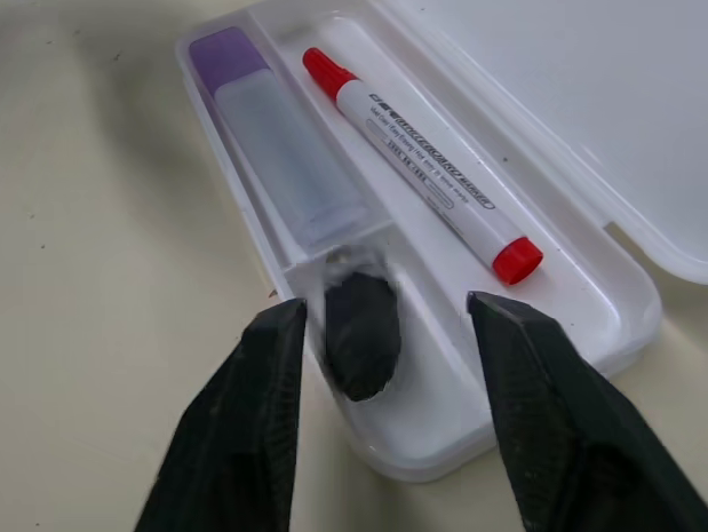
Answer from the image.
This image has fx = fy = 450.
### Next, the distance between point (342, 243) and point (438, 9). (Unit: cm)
12.3

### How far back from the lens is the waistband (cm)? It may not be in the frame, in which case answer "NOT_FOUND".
NOT_FOUND

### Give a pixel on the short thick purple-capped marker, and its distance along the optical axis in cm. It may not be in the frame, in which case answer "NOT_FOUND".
(277, 130), 16.8 cm

